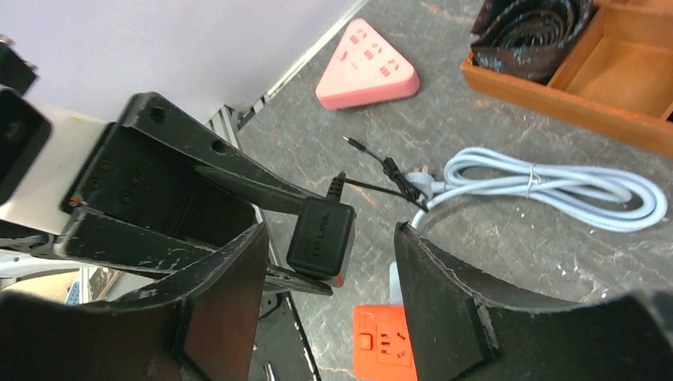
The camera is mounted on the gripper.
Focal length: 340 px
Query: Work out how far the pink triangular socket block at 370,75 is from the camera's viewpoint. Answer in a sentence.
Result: From the viewpoint of this photo, the pink triangular socket block at 370,75 is 43.6 cm away.
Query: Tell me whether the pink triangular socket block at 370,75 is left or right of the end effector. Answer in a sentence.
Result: Measured against the claw, the pink triangular socket block at 370,75 lies right.
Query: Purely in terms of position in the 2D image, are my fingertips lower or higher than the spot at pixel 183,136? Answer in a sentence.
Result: The fingertips are lower in the 2D image.
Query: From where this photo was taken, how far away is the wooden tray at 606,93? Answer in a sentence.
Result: The estimated depth of the wooden tray at 606,93 from the camera is 31.4 cm.
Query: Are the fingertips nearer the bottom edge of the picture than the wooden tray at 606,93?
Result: Yes.
